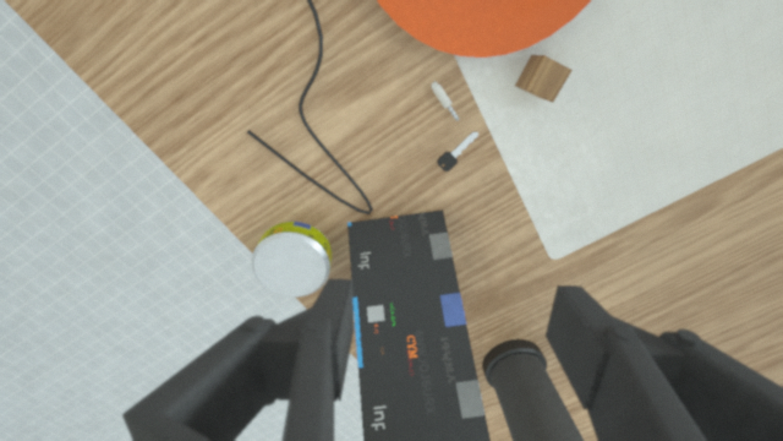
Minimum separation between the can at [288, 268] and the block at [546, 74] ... 25.5cm
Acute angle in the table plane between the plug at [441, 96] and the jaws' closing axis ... 52°
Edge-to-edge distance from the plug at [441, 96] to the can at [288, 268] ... 19.0cm
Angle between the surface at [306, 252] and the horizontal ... 0°
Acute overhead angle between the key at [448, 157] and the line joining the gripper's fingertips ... 47°
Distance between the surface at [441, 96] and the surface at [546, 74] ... 9.5cm
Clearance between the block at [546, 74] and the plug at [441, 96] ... 6.1cm
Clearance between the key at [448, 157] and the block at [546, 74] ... 5.5cm
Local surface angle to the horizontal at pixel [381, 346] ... 52°
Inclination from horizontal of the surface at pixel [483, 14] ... 15°
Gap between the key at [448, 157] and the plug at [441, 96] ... 2.1cm
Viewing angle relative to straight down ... 27°
